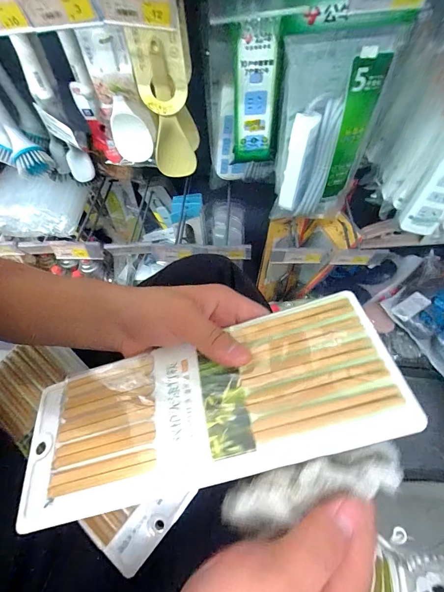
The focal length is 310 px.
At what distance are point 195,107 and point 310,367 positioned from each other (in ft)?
1.783

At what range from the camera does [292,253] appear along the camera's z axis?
1.943 ft

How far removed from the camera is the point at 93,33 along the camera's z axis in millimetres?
407

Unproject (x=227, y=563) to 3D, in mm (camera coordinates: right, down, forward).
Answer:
(3, 136, 155)

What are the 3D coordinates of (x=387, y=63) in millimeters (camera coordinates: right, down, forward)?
(224, -315, 415)

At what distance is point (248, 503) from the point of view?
0.184 metres

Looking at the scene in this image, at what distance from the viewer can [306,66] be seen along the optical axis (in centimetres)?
42.9

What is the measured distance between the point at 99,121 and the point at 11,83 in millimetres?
168

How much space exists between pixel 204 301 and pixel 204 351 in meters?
0.043

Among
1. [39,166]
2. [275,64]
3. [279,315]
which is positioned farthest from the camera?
[39,166]

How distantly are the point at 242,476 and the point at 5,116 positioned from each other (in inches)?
27.23

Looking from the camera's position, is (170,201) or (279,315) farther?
(170,201)

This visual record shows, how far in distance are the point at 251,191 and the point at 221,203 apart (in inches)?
2.93

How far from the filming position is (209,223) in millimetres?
732

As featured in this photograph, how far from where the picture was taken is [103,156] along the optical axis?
25.12 inches

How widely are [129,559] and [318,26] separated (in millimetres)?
654

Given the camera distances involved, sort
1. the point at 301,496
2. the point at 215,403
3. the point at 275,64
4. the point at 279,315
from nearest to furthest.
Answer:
1. the point at 301,496
2. the point at 215,403
3. the point at 279,315
4. the point at 275,64

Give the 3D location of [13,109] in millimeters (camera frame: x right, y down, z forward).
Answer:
(-401, -360, 590)

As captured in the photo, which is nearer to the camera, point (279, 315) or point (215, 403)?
point (215, 403)

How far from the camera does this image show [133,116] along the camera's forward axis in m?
0.494

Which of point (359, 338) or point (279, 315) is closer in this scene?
point (359, 338)

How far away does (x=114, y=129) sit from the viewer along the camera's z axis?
1.698 feet

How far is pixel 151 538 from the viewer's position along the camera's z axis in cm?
32.1
